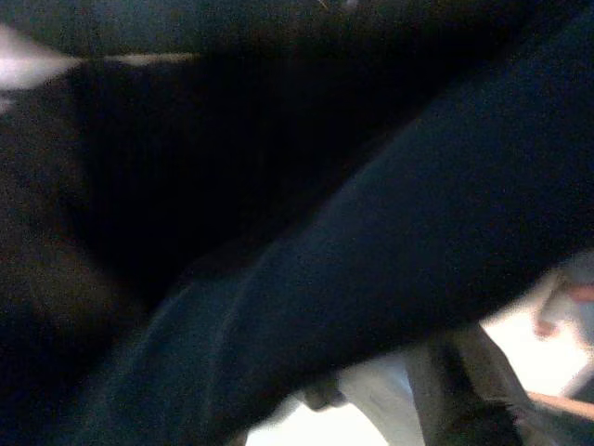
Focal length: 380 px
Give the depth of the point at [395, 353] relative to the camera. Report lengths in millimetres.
78
